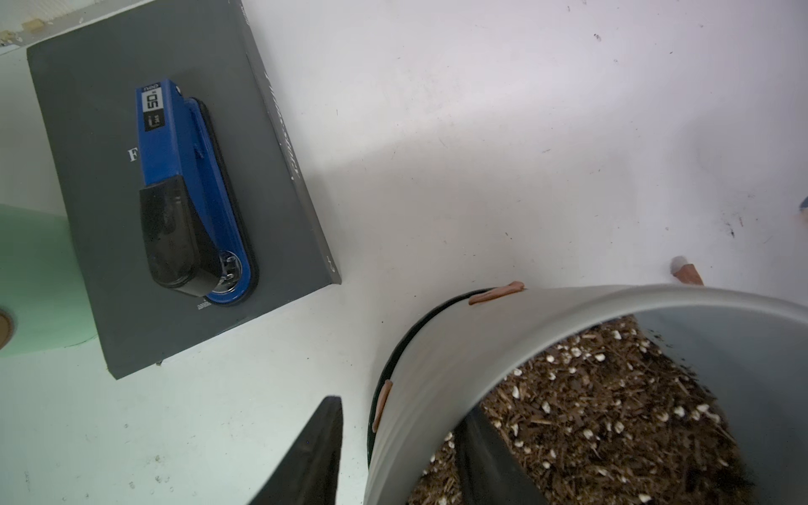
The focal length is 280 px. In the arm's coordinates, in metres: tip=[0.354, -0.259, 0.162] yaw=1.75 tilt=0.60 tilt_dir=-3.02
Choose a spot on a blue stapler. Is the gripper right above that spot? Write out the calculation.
Blue stapler: at (192, 183)
Spot straight below the gripper: (392, 335)
Offset right in the image ≈ -0.129 m
Offset up in the image ≈ 0.101 m
Image right, in the arm's axes = (cos(yaw), sin(yaw)) = (cos(1.75), sin(1.75)) = (-0.178, 0.984)
Image up, in the arm's axes = (-sin(yaw), cos(yaw)) = (-0.984, -0.178)
Move = offset right × image right + offset up × image up = -0.129 × (-0.178, 0.984) + 0.101 × (-0.984, -0.178) = (-0.076, -0.145) m
New position = tip + move = (0.354, -0.259) + (-0.076, -0.145) = (0.278, -0.404) m
Length of the move = √((-0.076)² + (-0.145)²) = 0.164 m
Lined up (within 0.02 m)? 0.164 ≥ 0.02, so no
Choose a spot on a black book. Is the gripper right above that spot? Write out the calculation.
Black book: at (79, 131)
Spot straight below the gripper: (392, 335)
Offset right in the image ≈ -0.251 m
Offset up in the image ≈ 0.156 m
Image right, in the arm's axes = (cos(yaw), sin(yaw)) = (cos(1.75), sin(1.75)) = (-0.178, 0.984)
Image up, in the arm's axes = (-sin(yaw), cos(yaw)) = (-0.984, -0.178)
Move = offset right × image right + offset up × image up = -0.251 × (-0.178, 0.984) + 0.156 × (-0.984, -0.178) = (-0.109, -0.275) m
New position = tip + move = (0.354, -0.259) + (-0.109, -0.275) = (0.245, -0.534) m
Length of the move = √((-0.109)² + (-0.275)²) = 0.296 m
Lined up (within 0.02 m)? 0.296 ≥ 0.02, so no
